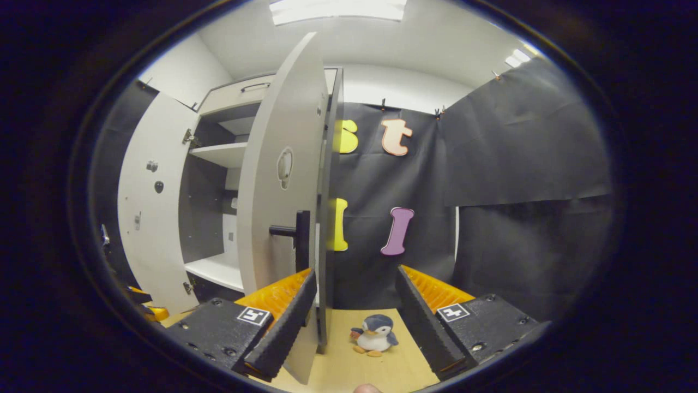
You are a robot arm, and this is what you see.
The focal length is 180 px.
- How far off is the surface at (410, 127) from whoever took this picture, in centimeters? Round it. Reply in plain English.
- The surface at (410, 127) sits 94 centimeters from the camera.
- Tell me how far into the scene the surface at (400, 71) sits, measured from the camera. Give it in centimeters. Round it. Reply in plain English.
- Seen from the camera, the surface at (400, 71) lies at a depth of 123 centimeters.
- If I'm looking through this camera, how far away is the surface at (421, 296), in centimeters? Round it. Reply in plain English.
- The distance from the camera to the surface at (421, 296) comes out to 9 centimeters.
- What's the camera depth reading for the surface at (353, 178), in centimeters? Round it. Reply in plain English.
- The estimated depth of the surface at (353, 178) from the camera is 93 centimeters.
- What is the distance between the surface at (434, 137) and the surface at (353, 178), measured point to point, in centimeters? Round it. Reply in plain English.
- The real-world distance between the surface at (434, 137) and the surface at (353, 178) is approximately 59 centimeters.
